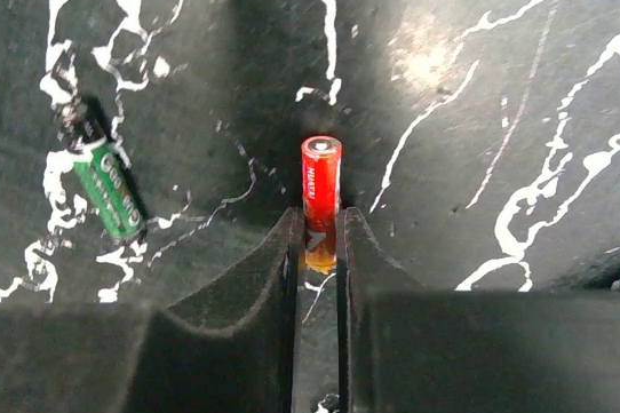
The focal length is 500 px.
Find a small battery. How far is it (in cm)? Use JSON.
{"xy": [98, 172], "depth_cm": 12.9}
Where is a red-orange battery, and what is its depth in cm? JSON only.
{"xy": [320, 147], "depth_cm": 13.2}
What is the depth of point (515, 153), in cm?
14.2
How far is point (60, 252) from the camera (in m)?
0.156
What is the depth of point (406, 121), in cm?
13.4
